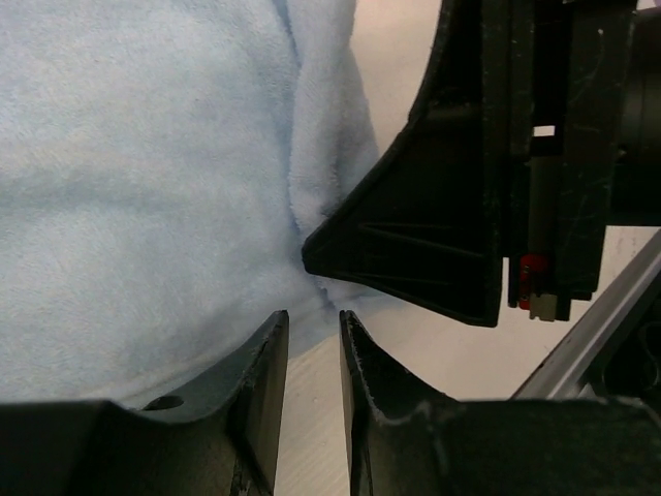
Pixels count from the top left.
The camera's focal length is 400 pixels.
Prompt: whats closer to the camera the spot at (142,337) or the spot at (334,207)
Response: spot at (142,337)

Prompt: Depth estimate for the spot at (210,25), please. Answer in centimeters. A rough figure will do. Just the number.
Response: 16

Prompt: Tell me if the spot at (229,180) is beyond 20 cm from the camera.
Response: No

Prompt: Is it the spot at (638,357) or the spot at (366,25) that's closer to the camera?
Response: spot at (366,25)

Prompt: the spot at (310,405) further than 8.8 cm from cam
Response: Yes

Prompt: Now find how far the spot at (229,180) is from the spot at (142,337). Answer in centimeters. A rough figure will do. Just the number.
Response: 7

